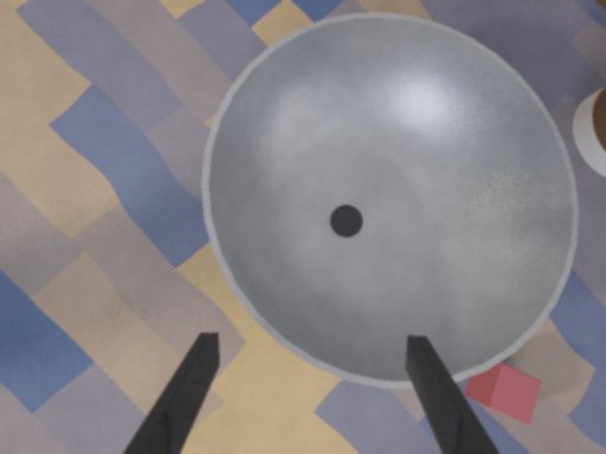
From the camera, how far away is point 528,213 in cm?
19.2

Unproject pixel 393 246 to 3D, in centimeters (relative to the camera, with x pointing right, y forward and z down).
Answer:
(5.5, 21.6, 1.2)

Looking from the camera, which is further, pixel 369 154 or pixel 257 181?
pixel 369 154

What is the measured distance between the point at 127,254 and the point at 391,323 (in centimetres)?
15.1

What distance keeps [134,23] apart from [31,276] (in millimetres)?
165

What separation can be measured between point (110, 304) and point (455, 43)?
0.23 m

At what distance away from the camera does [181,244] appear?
0.676 ft

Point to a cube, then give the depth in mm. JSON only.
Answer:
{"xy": [505, 391], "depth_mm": 188}

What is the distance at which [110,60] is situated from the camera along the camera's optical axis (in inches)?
8.69

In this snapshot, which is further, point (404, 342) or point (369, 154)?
point (369, 154)

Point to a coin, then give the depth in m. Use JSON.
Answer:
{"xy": [346, 220], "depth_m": 0.214}

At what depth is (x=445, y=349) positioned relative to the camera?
0.17m

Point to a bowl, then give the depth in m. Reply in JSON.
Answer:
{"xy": [416, 183], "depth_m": 0.225}

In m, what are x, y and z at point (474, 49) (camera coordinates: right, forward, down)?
(0.088, 0.184, -0.092)

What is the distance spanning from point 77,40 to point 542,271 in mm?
295

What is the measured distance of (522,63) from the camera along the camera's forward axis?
0.841ft

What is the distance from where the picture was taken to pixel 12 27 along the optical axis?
8.56 inches

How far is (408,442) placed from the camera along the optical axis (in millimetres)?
201

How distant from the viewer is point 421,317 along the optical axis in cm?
19.3
